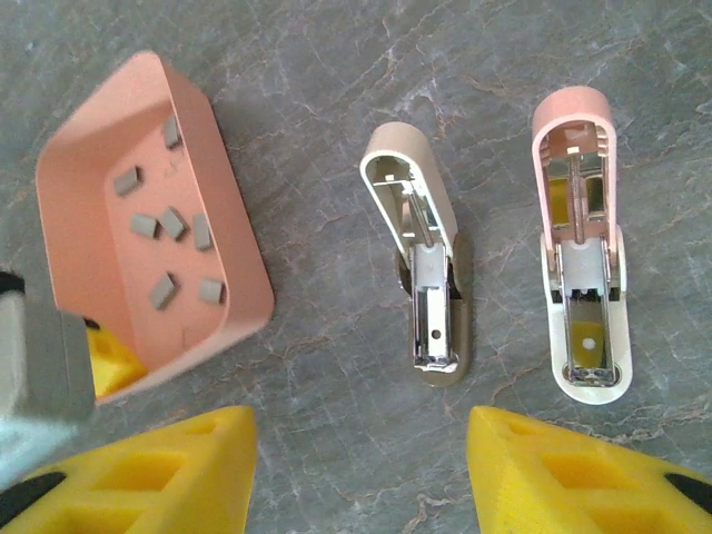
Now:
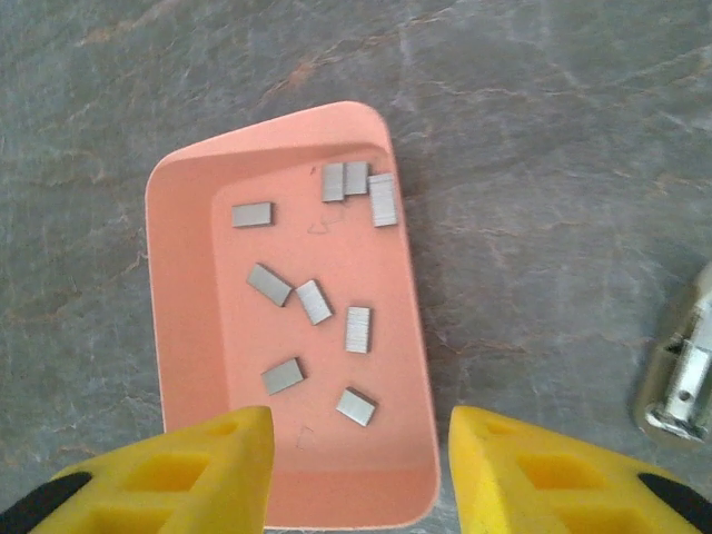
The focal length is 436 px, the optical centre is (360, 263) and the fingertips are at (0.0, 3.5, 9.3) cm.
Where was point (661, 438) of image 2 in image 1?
[432, 380]
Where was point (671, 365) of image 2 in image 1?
[413, 310]
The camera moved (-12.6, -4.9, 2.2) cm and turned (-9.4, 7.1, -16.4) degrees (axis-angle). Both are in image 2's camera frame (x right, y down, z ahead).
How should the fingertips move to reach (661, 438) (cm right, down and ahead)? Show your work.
Match in image 1: (432, 380)
Lens distortion: small
Corrected for the turn = (432, 380) rotated by (9.4, -7.1, 16.4) degrees = (352, 313)
Shift in x = 352 - 661 = -309 px
Pixels from centre = 352 - 360 = -8 px
Depth = (focal length × move right - pixels from centre × move ahead) / shift = (436 × (-12.6) - (-8) × 2.2) / (-309) = (-5493.6 - (-17.6)) / (-309) = -5476 / (-309) = 17.7 cm
Right of the camera ≈ 12.4 cm
Down from the camera ≈ 7.2 cm
Offset = (right, down, depth) - fingertips = (12.4, 7.2, 17.7) - (0.0, 3.5, 9.3) = (12.4, 3.7, 8.4) cm
Is that point where the fingertips would close? no
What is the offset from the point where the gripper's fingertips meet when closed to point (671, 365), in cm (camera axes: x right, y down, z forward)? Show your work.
Match in image 1: (413, 310)
Lens distortion: small
Corrected for the turn = (413, 310) rotated by (9.4, -7.1, 16.4) degrees = (354, 244)
Shift in x = 354 - 671 = -317 px
Pixels from centre = 354 - 360 = -6 px
Depth = (focal length × move right - pixels from centre × move ahead) / shift = (436 × (-12.6) - (-6) × 2.2) / (-317) = (-5493.6 - (-13.2)) / (-317) = -5480.4 / (-317) = 17.3 cm
Right of the camera ≈ 12.5 cm
Down from the camera ≈ 4.1 cm
Offset = (right, down, depth) - fingertips = (12.5, 4.1, 17.3) - (0.0, 3.5, 9.3) = (12.5, 0.6, 8.0) cm
Is that point where the fingertips would close? no
